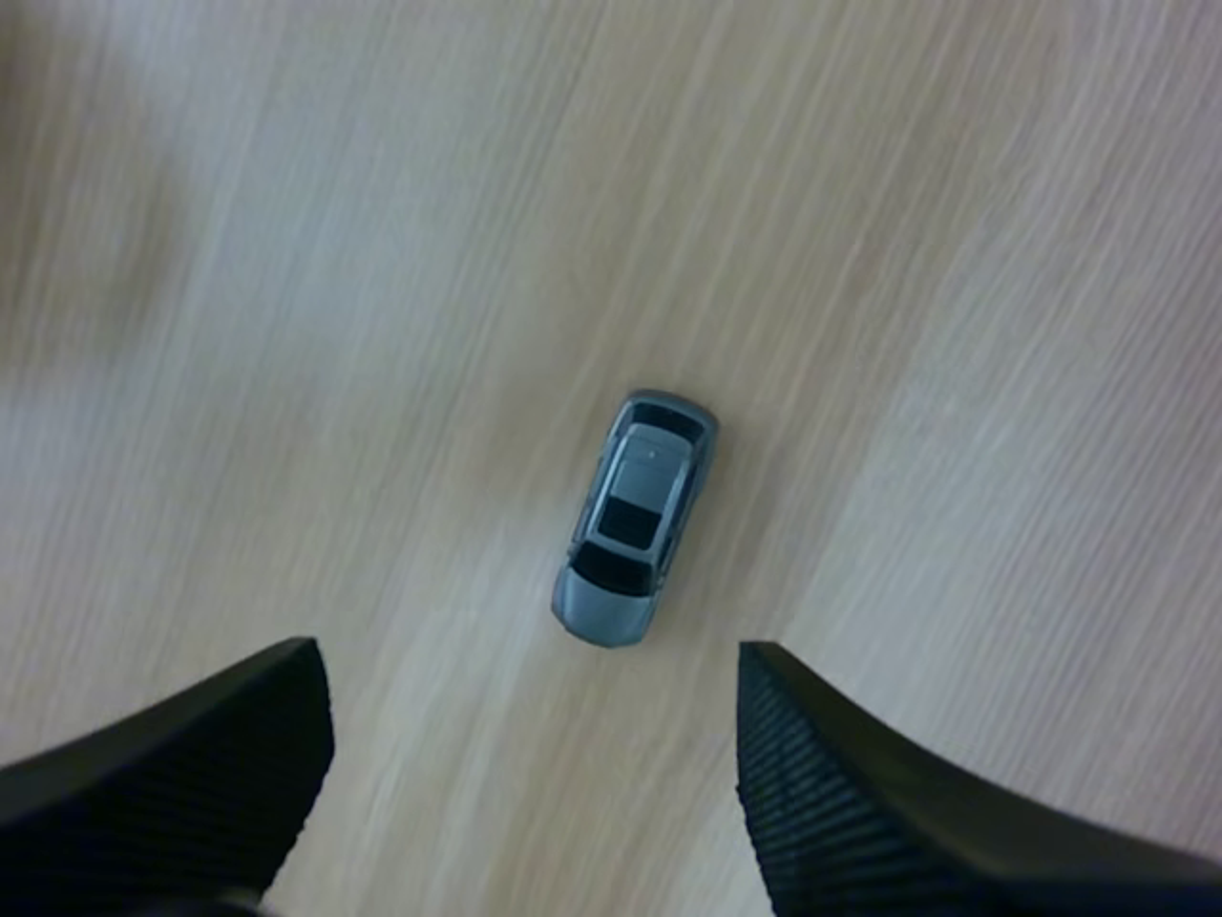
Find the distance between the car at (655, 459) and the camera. Around 18.1 cm.
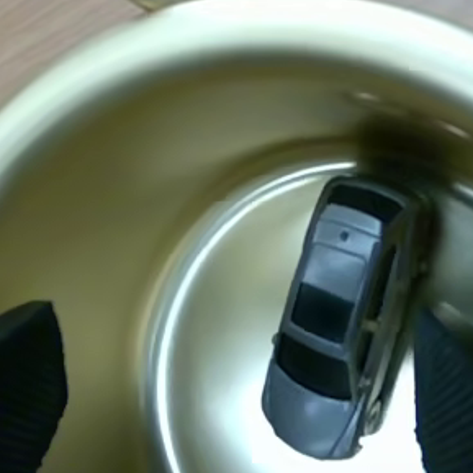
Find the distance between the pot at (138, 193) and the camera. Around 14.7 cm.
